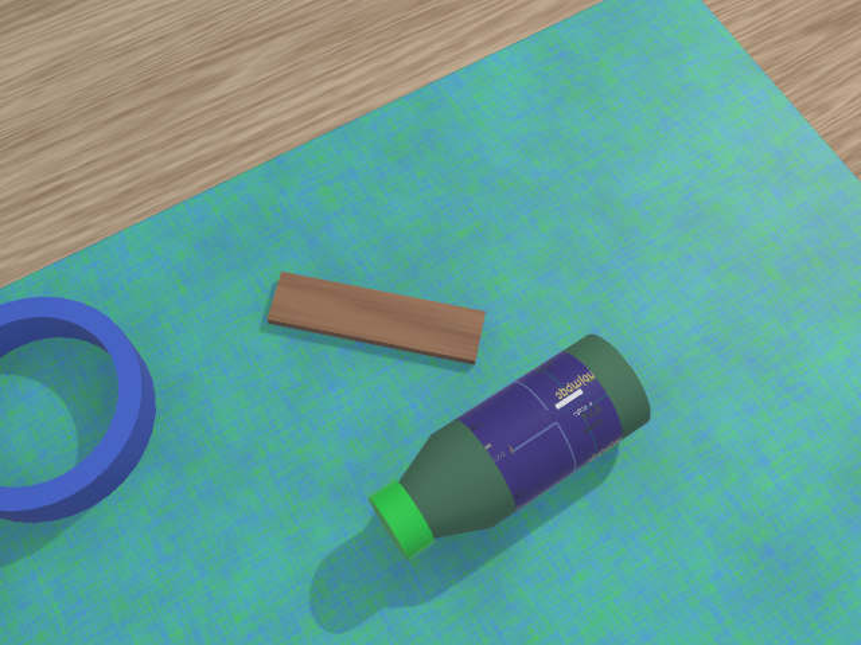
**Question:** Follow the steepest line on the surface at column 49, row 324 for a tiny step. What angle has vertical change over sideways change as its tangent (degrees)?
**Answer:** about 90 deg

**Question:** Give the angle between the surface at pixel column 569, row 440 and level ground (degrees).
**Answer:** about 37 deg

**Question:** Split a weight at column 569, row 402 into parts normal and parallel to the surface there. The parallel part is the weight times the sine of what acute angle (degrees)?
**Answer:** about 4 deg

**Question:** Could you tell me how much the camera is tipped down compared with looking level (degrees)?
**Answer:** about 67 deg

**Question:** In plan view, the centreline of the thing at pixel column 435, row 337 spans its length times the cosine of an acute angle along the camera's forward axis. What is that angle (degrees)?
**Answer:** about 79 deg

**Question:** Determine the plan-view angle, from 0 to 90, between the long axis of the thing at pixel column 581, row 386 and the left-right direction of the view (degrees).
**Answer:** about 34 deg

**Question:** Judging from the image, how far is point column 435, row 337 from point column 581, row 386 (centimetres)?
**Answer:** about 8 cm

